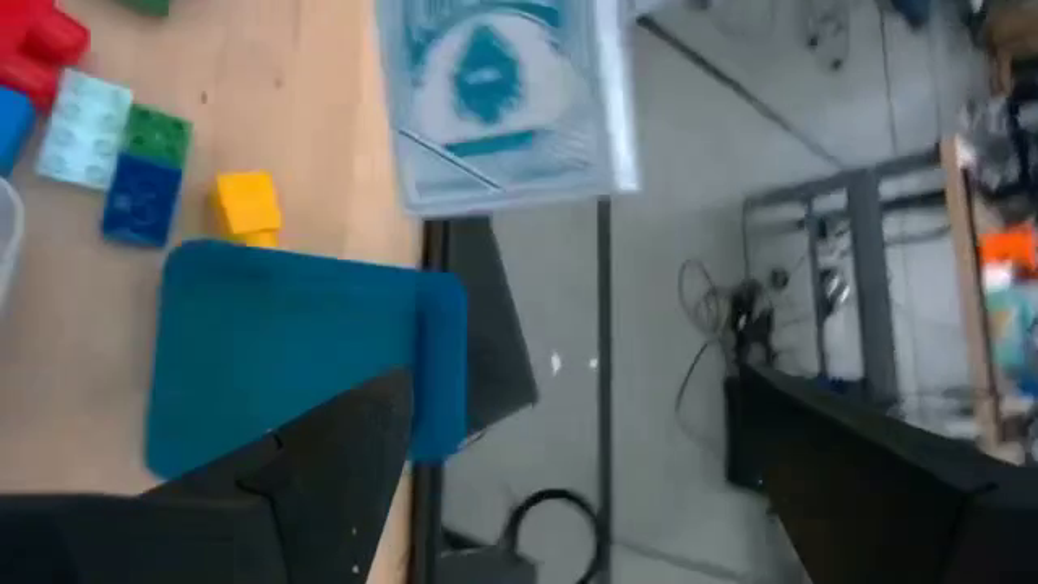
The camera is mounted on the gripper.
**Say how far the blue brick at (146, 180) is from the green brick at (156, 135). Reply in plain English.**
My estimate is 0.030 meters.

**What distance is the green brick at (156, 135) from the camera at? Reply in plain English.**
0.308 meters.

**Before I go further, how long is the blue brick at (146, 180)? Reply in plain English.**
0.047 meters.

